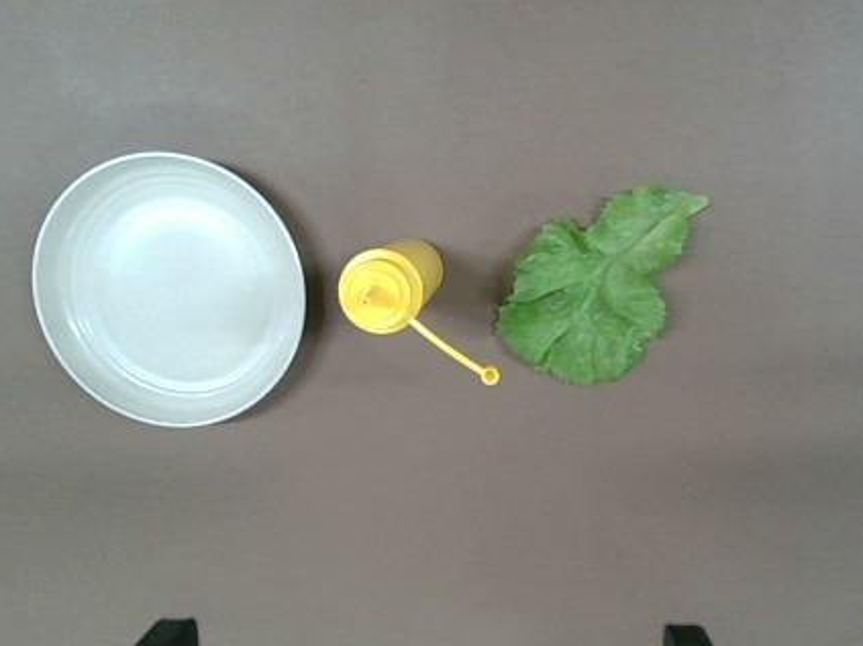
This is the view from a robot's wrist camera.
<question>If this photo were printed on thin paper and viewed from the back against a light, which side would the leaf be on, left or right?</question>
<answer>left</answer>
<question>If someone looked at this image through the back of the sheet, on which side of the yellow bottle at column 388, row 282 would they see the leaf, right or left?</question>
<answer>left</answer>
